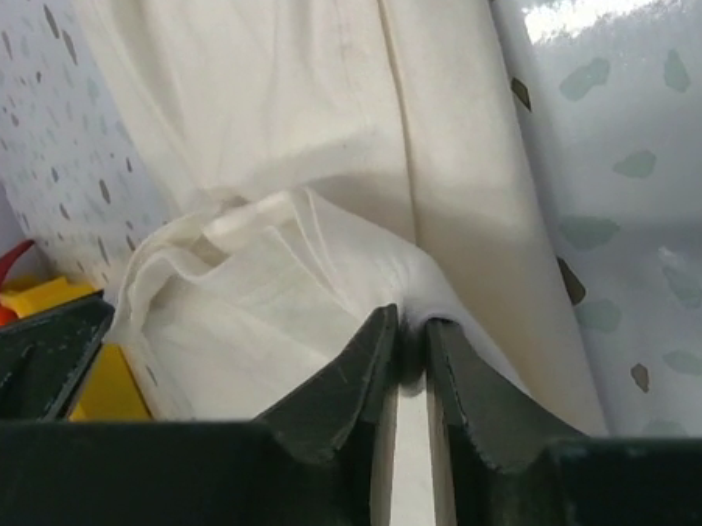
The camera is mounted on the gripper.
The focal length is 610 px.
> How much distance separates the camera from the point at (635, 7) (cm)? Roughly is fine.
About 12 cm
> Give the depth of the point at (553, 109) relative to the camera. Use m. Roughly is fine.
About 0.15 m
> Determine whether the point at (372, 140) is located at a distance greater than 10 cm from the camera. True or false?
True
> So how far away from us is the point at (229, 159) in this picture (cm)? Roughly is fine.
About 26 cm
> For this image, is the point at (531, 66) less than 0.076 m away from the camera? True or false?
False
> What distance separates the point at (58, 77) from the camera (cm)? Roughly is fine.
About 42 cm
